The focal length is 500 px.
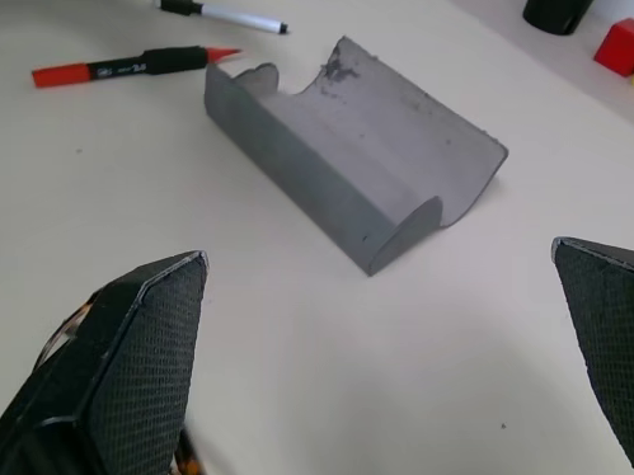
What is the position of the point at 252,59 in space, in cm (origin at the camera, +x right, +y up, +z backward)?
(-4.7, 13.2, -37.2)

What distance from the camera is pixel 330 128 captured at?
1.082 ft

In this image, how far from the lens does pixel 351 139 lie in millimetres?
326

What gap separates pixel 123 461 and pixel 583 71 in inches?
20.65

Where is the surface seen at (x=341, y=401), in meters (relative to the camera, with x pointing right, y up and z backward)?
(0.010, -0.067, -0.203)

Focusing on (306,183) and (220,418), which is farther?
(306,183)

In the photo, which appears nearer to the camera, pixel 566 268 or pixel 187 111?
pixel 566 268

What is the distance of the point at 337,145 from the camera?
12.51 inches

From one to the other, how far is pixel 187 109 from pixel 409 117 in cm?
14.0

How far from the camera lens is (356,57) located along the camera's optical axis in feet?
1.109

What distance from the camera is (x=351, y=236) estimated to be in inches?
9.92

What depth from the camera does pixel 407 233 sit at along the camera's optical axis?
0.248 metres

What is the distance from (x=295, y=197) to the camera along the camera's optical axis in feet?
0.904

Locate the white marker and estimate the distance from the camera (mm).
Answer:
(219, 14), 403 mm

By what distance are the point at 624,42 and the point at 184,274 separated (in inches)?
20.85

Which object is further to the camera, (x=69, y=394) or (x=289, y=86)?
(x=289, y=86)

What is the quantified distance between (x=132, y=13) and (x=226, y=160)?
0.184 meters

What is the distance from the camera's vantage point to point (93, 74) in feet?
1.045
